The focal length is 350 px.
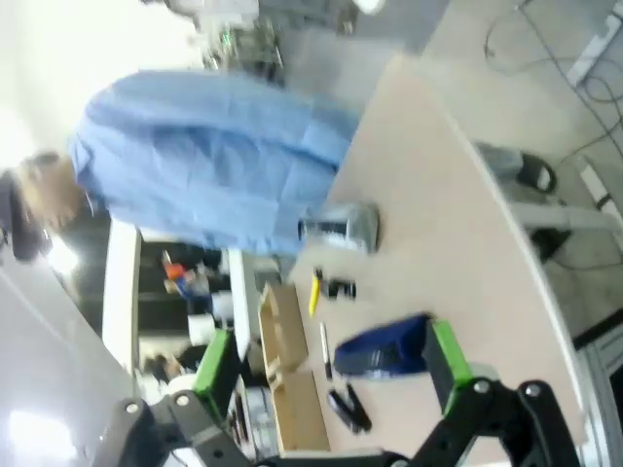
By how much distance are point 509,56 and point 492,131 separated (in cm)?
32.4

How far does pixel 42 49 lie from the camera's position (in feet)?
9.145

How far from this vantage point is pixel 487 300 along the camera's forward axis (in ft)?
1.199

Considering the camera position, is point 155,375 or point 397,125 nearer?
point 397,125

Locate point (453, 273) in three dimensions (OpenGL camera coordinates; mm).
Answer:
(179, -43, -421)

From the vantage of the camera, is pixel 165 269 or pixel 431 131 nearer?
pixel 431 131

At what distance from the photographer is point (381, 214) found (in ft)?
1.933

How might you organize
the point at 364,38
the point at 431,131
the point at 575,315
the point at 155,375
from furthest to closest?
the point at 155,375 → the point at 364,38 → the point at 575,315 → the point at 431,131

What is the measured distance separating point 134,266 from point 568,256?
5683mm

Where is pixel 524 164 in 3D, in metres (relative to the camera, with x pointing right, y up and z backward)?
(0.754, 0.269, -1.075)

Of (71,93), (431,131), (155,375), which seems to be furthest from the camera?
(155,375)

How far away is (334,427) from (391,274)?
463mm

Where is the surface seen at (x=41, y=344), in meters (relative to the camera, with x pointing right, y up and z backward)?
(-2.075, -0.799, -2.029)

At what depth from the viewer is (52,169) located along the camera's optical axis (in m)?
0.702

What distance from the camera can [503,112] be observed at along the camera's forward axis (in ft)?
3.831

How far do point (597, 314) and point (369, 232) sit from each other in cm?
87.7

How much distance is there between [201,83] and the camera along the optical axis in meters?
0.734

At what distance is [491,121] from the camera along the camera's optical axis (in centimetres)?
123.9

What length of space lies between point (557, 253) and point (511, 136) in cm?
47.3

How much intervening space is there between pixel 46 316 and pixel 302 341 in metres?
2.423

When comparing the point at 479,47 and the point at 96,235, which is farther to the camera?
the point at 96,235

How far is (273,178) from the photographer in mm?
818

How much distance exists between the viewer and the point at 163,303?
519.4cm
